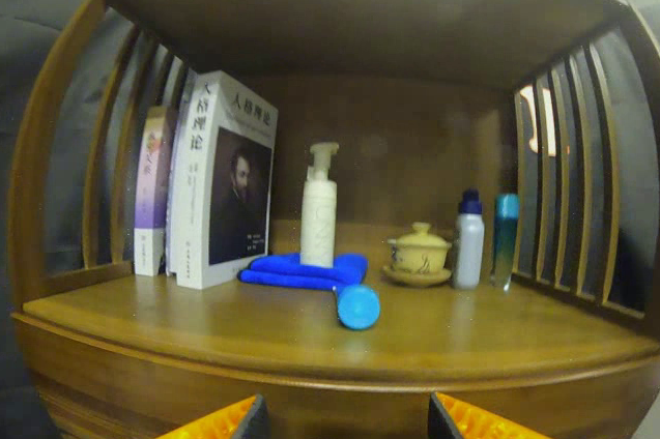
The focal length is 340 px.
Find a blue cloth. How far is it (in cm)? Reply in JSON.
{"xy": [276, 268], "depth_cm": 37.9}
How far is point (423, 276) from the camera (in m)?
0.392
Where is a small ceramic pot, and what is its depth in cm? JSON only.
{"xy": [418, 247], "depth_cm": 38.6}
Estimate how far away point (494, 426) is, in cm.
10.7
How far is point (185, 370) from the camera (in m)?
0.168
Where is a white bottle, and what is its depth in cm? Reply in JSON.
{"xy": [321, 188], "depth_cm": 40.2}
